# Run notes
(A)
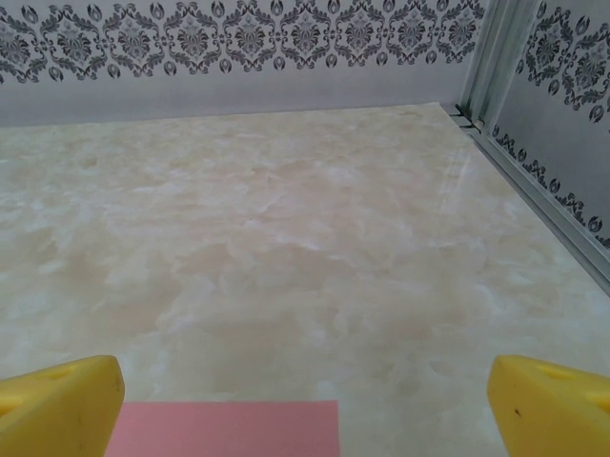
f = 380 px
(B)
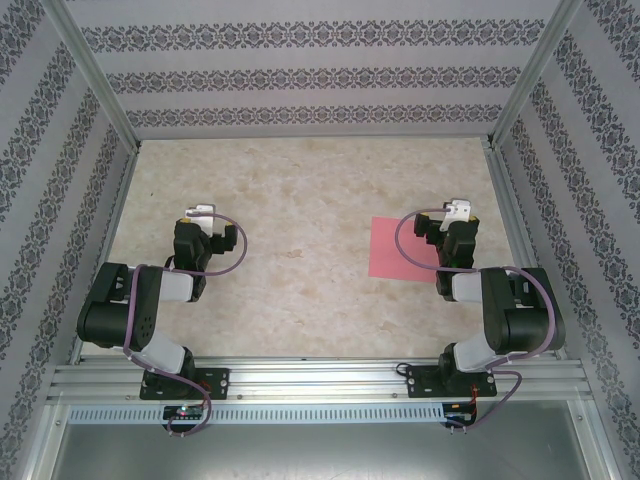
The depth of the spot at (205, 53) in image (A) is 44.6 centimetres.
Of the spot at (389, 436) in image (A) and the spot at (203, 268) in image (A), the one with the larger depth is the spot at (203, 268) in image (A).
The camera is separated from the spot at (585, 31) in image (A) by 32.9 centimetres.
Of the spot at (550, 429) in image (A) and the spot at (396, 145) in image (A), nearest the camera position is the spot at (550, 429) in image (A).
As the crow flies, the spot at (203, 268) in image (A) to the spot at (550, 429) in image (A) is 23.5 centimetres.
